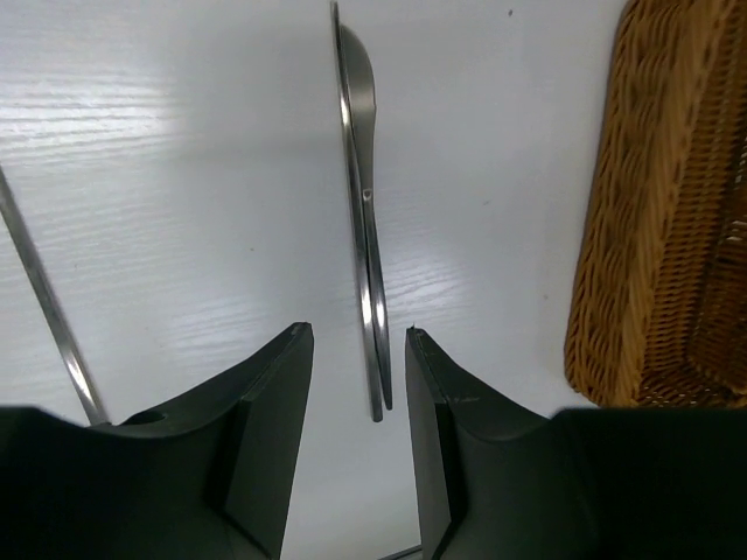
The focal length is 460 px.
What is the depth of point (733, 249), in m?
0.32
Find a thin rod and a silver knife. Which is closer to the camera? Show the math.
Thin rod: pixel (47, 306), depth ~ 20.9 cm
Silver knife: pixel (363, 210), depth ~ 24.4 cm
Depths: 20.9 < 24.4
Closer to the camera: thin rod
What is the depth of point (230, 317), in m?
0.24
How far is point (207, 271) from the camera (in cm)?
22.9
